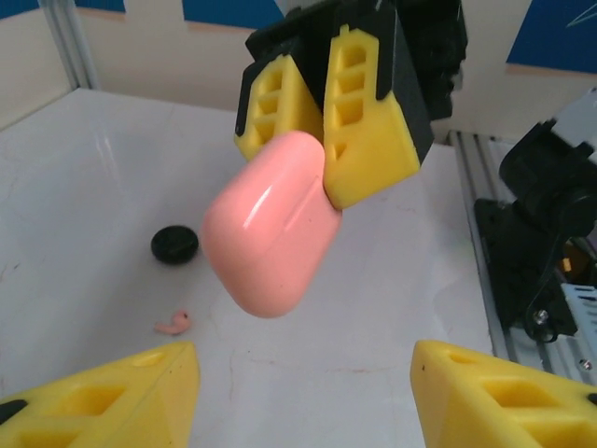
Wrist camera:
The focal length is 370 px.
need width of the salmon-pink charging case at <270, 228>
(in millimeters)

45 millimeters, roughly.

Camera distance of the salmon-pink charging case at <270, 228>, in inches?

I'd say 3.9 inches.

